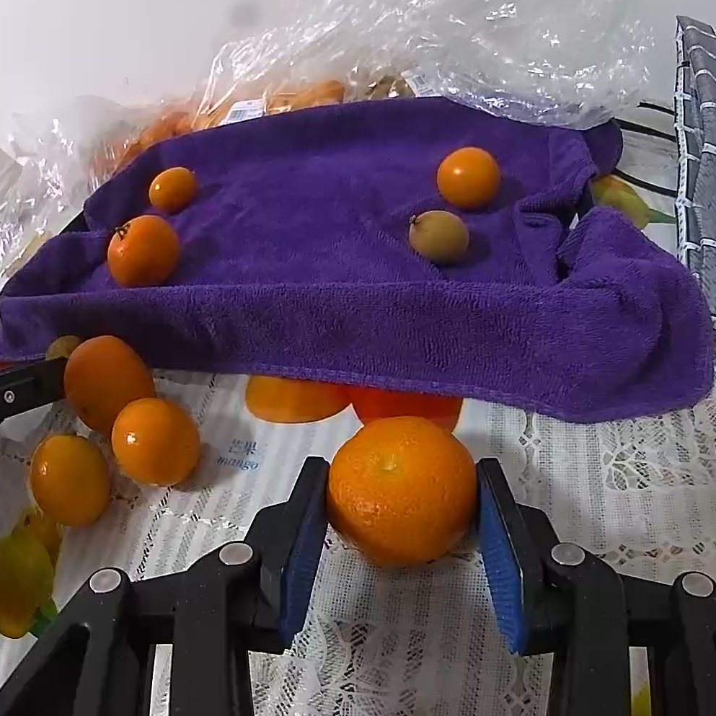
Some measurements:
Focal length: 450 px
<question>Can you tell me whether the large orange at <402, 482> or the small brownish-green fruit at <438, 235> is smaller in real life?</question>
<answer>The small brownish-green fruit.</answer>
<question>Looking at the small brownish-green fruit at <438, 235>, would the large orange at <402, 482> have to come closer to the camera or go farther from it to end up there?</question>
<answer>Farther.</answer>
<question>From the camera's view, does the small brownish-green fruit at <438, 235> sit to the right or to the left of the purple towel at <314, 179>?</question>
<answer>Right.</answer>
<question>In image coordinates, must the large orange at <402, 482> move up or down to reach the purple towel at <314, 179>?</question>
<answer>Up.</answer>
<question>Tell me whether the large orange at <402, 482> needs to go down or up in the image to reach the small brownish-green fruit at <438, 235>.</question>
<answer>Up.</answer>
<question>Imagine the robot picked up the small brownish-green fruit at <438, 235> and placed it at the purple towel at <314, 179>. Would it have moved the object closer to the camera or farther from the camera?</question>
<answer>Farther.</answer>
